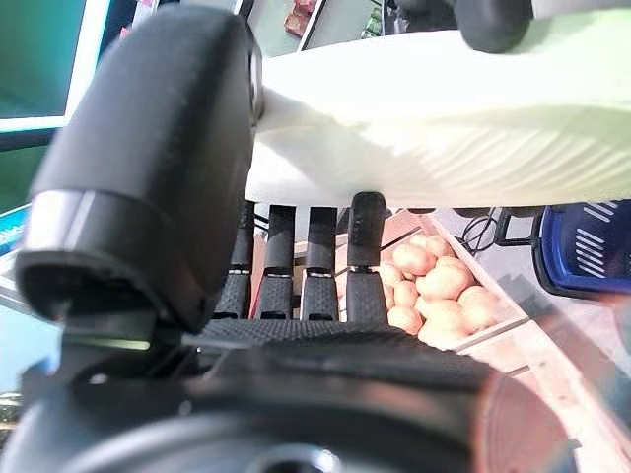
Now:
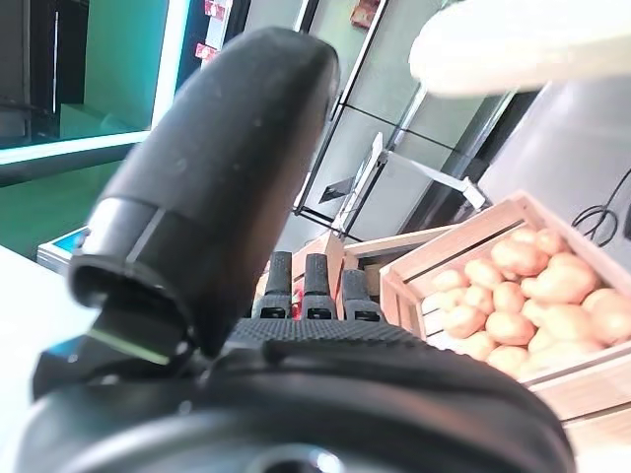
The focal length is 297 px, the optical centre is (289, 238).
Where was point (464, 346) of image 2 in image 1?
hidden
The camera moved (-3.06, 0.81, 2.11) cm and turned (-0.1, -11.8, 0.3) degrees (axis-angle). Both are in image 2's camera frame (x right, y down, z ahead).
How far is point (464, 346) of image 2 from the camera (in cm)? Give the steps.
In image 1: hidden, so can't triangulate
Depth by eye: about 54.0 cm
